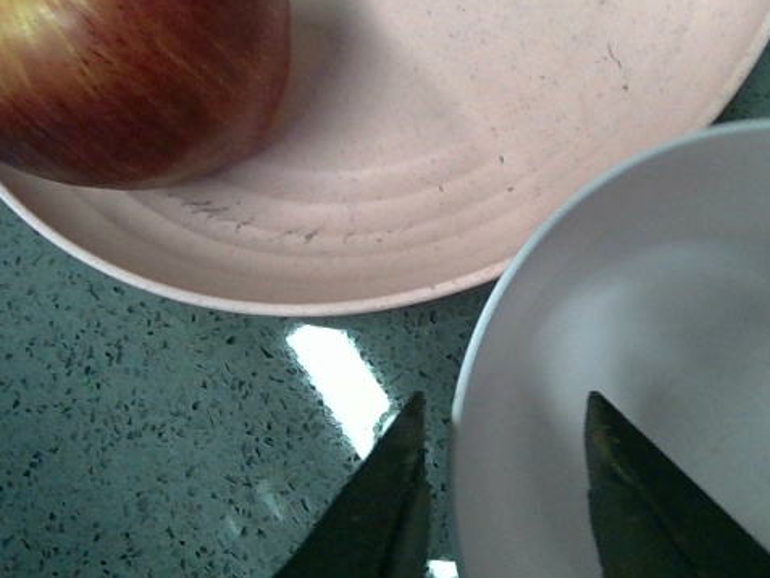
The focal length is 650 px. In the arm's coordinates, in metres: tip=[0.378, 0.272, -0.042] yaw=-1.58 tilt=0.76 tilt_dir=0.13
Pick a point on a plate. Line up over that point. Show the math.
Plate: at (509, 31)
Spot straight below the gripper: (491, 408)
Gap right in the picture ≈ 0.003 m
Gap up in the picture ≈ 0.097 m
Picture right, in the arm's axes = (cos(yaw), sin(yaw)) = (cos(-1.58), sin(-1.58)) = (-0.009, -1.000)
Picture up, in the arm's axes = (-sin(yaw), cos(yaw)) = (1.000, -0.009)
Move = gap right × picture right + gap up × picture up = 0.003 × (-0.009, -1.000) + 0.097 × (1.000, -0.009) = (0.097, -0.004) m
Goal = tip + move = (0.378, 0.272) + (0.097, -0.004) = (0.475, 0.268) m
Distance to move = √(0.097² + (-0.004)²) = 0.097 m
Lined up before moving (within 0.02 m)? 0.097 ≥ 0.02, so no
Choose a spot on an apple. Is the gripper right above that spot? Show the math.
Apple: at (107, 21)
Spot straight below the gripper: (491, 408)
Gap right in the picture ≈ -0.061 m
Gap up in the picture ≈ 0.059 m
Picture right, in the arm's axes = (cos(yaw), sin(yaw)) = (cos(-1.58), sin(-1.58)) = (-0.009, -1.000)
Picture up, in the arm's axes = (-sin(yaw), cos(yaw)) = (1.000, -0.009)
Move = gap right × picture right + gap up × picture up = -0.061 × (-0.009, -1.000) + 0.059 × (1.000, -0.009) = (0.060, 0.060) m
Goal = tip + move = (0.378, 0.272) + (0.060, 0.060) = (0.438, 0.332) m
Distance to move = √(0.060² + 0.060²) = 0.085 m
Lined up (within 0.02 m)? 0.085 ≥ 0.02, so no
